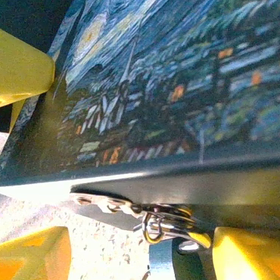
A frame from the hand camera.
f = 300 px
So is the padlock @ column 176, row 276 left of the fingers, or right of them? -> Right.
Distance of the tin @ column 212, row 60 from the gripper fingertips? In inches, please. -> About 2.6 inches.
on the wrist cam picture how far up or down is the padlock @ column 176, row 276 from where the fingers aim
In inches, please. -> Down 0.8 inches.
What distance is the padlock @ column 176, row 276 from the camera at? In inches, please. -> About 4.1 inches.
